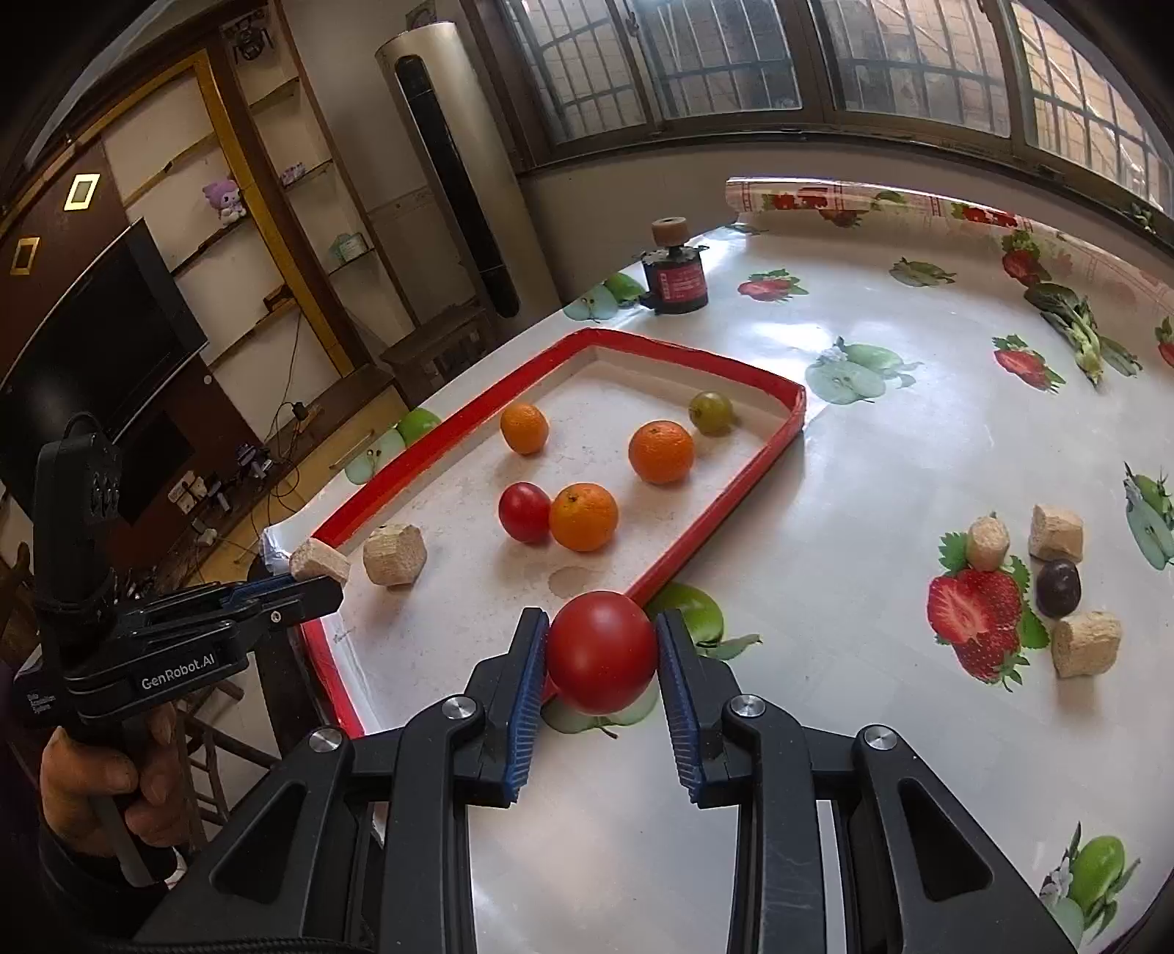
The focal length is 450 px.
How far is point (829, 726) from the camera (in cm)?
14.7
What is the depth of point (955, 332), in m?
0.283
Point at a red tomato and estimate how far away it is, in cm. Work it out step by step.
Position in the image: (601, 643)
Edges: (552, 679), (650, 623)
Span in the image = sqrt((650 - 552)^2 + (679 - 623)^2) = 113 px
Physical span ≈ 2.8 cm
Distance from the camera = focal length * physical span / span in the image = 450 * 2.8 / 113 = 11.2 cm
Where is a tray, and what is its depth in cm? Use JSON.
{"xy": [393, 650], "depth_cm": 22.4}
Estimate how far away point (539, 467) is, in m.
0.294
